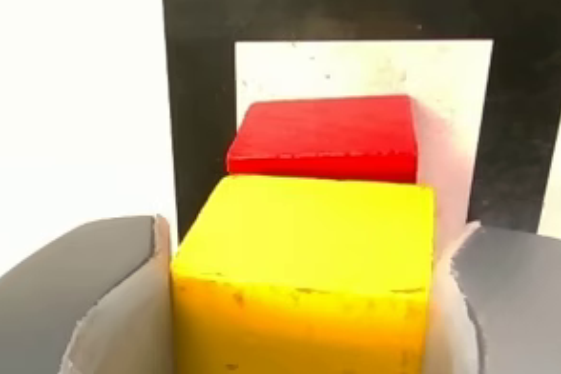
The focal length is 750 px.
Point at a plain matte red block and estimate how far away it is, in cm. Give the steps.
Pixel: (357, 136)
Opposite edges: (235, 139), (415, 139)
Apparent size = 415 - 235 = 180 px
Actual size: about 3.9 cm
Distance from the camera = focal length * actual size / apparent size = 750 * 3.9 / 180 = 16.2 cm
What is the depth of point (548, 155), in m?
0.185
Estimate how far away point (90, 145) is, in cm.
21.2
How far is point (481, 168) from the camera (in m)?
0.191
